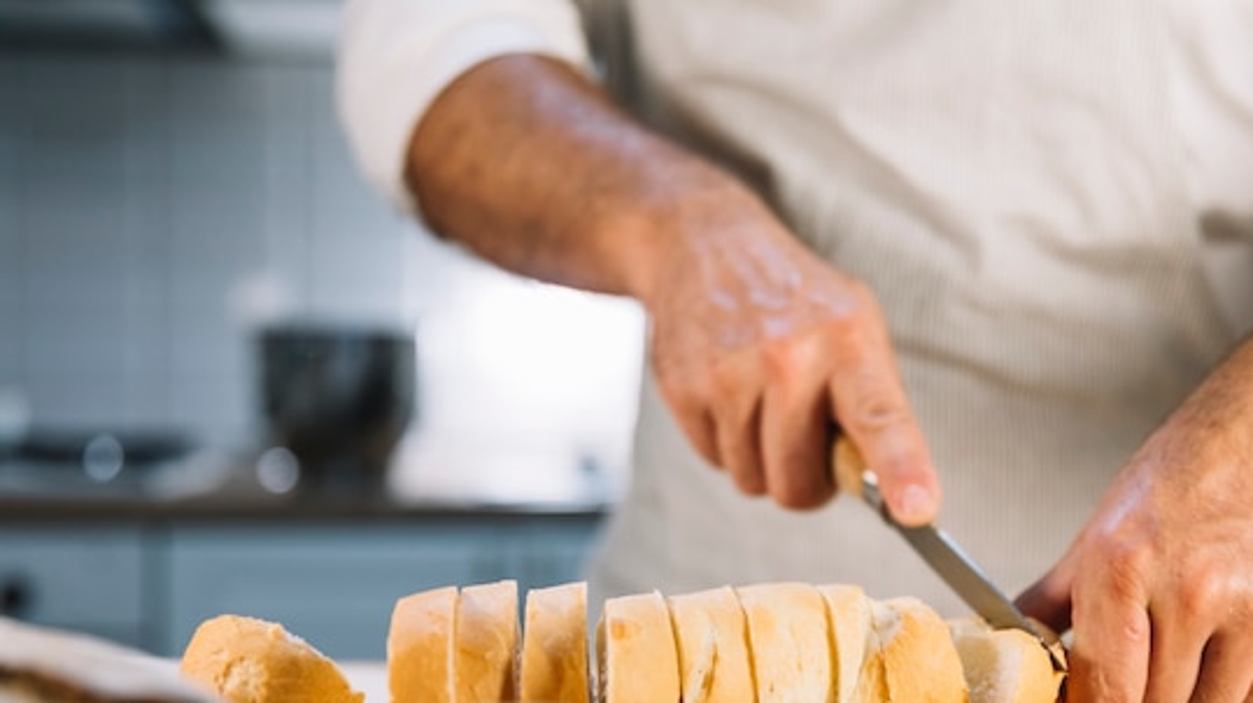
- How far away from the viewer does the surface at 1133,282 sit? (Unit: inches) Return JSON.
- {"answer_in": 54.1}
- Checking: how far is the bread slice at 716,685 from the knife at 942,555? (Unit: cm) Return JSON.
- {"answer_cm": 15.1}
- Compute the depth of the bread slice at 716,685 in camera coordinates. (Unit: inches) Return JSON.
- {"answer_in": 38.4}
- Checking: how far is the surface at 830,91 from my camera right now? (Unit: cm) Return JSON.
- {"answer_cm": 137.9}
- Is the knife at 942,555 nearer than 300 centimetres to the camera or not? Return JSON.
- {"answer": true}
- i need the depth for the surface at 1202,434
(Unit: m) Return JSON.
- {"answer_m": 1.066}
